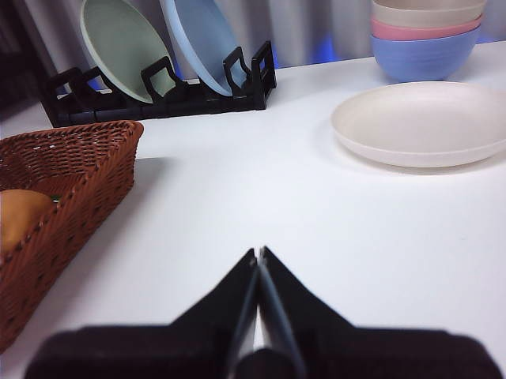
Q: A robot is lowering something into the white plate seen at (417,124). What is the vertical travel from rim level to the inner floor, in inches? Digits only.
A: 1
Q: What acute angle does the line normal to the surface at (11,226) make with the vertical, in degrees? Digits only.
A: 43
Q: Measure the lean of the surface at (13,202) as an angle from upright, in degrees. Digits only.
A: 68
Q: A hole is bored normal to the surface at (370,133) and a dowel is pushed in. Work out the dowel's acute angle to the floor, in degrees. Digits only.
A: 85
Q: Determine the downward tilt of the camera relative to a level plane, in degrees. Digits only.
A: 32
